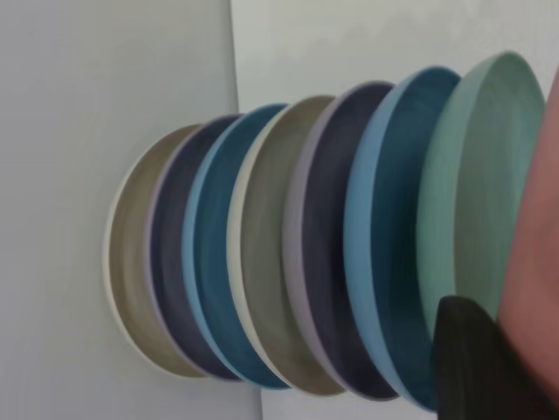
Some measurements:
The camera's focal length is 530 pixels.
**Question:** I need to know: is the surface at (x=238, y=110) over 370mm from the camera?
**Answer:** Yes

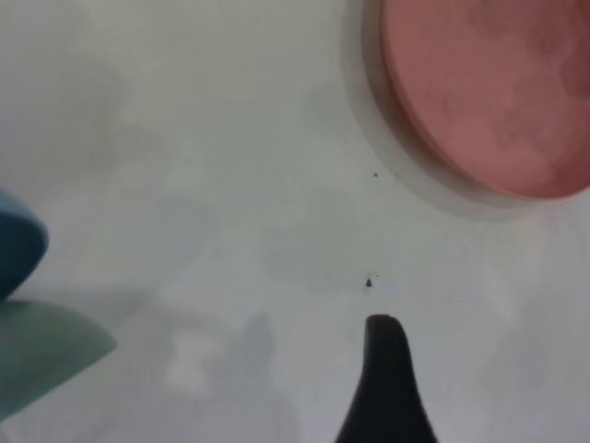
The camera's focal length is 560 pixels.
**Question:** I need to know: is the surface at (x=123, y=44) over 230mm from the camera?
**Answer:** Yes

